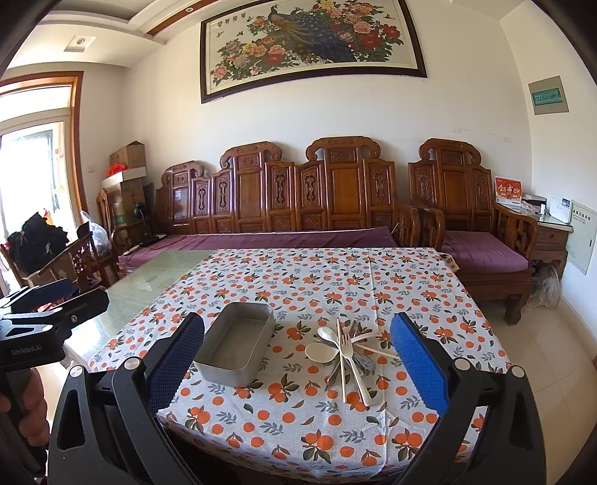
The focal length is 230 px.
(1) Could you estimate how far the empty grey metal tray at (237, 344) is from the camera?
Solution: The empty grey metal tray at (237, 344) sits about 48 cm away.
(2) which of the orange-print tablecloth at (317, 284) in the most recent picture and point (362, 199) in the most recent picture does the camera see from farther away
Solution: Point (362, 199) in the most recent picture lies farther out.
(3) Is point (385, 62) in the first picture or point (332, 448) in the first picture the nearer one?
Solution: point (332, 448) in the first picture
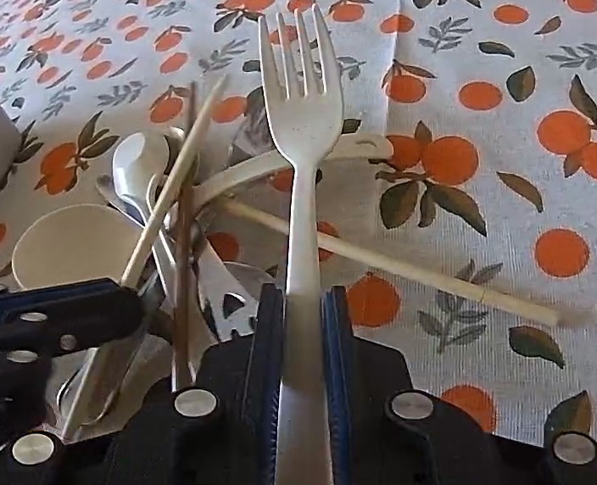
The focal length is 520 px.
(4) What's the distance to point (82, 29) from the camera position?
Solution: 41 cm, roughly.
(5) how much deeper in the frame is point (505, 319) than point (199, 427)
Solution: 9 cm.
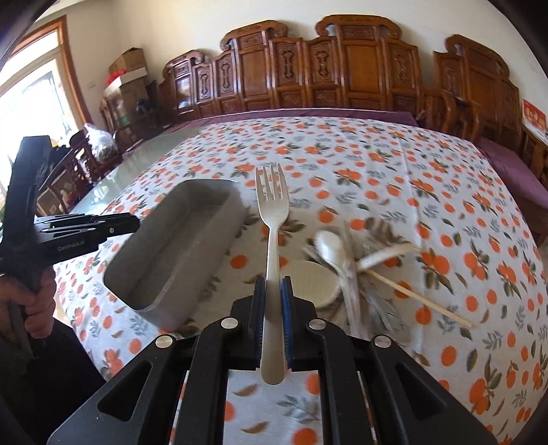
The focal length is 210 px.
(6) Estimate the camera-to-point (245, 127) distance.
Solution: Close to 64 cm.
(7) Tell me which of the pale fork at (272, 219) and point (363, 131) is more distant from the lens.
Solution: Point (363, 131) sits farther back.
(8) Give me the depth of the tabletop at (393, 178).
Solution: It's roughly 32 cm from the lens.
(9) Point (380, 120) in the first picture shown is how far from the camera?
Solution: It's roughly 135 cm from the lens.
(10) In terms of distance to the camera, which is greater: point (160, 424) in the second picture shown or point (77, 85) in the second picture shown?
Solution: point (77, 85) in the second picture shown
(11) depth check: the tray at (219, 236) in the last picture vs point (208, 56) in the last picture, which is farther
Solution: That's point (208, 56) in the last picture.
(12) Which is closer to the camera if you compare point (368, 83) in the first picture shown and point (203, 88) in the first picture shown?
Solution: Point (368, 83) in the first picture shown is in front.
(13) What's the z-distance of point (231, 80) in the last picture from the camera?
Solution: Close to 122 cm.
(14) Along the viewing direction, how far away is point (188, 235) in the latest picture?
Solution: Maybe 30 cm.
